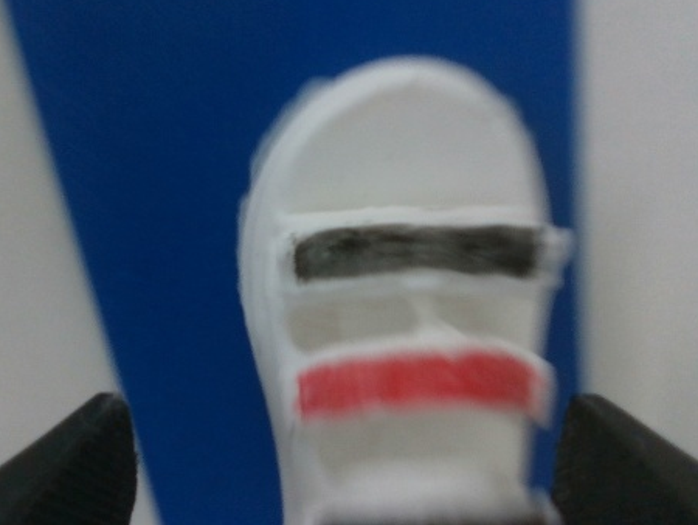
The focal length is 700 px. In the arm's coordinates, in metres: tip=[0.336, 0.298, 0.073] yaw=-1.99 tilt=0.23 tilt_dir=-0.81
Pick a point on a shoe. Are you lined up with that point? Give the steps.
Shoe: at (410, 292)
Spot straight below the gripper: (333, 405)
Gap right in the image ≈ 0.017 m
Gap up in the image ≈ 0.020 m
Image right, in the arm's axes = (cos(yaw), sin(yaw)) = (cos(-1.99), sin(-1.99)) = (-0.407, -0.913)
Image up, in the arm's axes = (-sin(yaw), cos(yaw)) = (0.913, -0.407)
Move = gap right × image right + gap up × image up = 0.017 × (-0.407, -0.913) + 0.020 × (0.913, -0.407) = (0.011, -0.024) m
New position = tip + move = (0.336, 0.298) + (0.011, -0.024) = (0.347, 0.274) m
Length of the move = √(0.011² + (-0.024)²) = 0.026 m
Lined up (within 0.02 m)? 0.026 ≥ 0.02, so no
